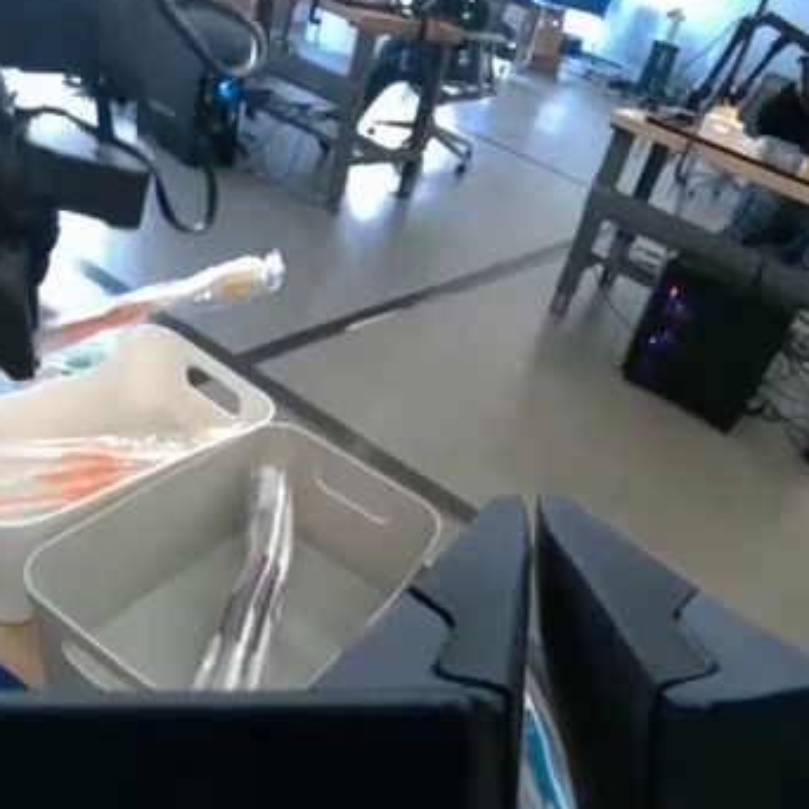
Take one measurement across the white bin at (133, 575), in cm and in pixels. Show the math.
Physical size ~ 21.3 cm
Edge pixels: (47, 680), (404, 490)
Apparent size = sqrt((404 - 47)**2 + (680 - 490)**2) = 404 px
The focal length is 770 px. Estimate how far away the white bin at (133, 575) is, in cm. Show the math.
Distance = focal length * physical size / apparent size = 770 * 21.3 / 404 = 40.6 cm
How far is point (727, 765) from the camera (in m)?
0.048
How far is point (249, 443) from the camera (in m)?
0.484
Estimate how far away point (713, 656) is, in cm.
6.3
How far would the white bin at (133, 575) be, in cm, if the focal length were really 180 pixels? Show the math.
Distance = focal length * physical size / apparent size = 180 * 21.3 / 404 = 9.5 cm
